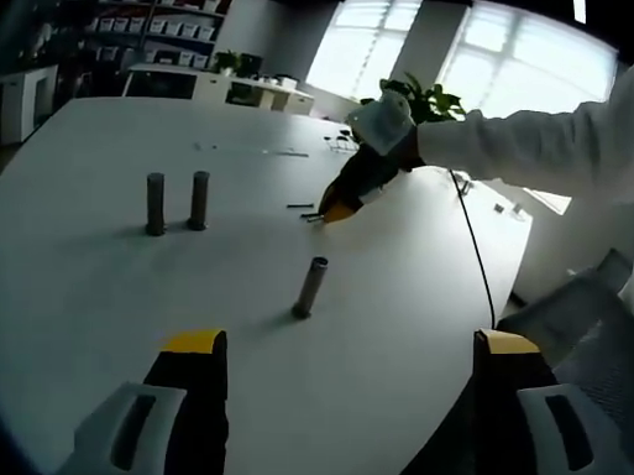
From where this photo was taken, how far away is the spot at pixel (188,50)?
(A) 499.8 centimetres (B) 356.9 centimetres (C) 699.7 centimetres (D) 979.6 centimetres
B

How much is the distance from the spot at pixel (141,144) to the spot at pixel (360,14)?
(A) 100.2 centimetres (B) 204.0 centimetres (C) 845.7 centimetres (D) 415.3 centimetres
D

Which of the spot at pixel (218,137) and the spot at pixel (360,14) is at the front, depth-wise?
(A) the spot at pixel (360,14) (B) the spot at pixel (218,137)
B

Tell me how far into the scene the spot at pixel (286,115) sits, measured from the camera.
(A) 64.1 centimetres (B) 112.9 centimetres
B

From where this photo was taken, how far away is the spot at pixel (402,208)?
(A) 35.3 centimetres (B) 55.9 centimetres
B

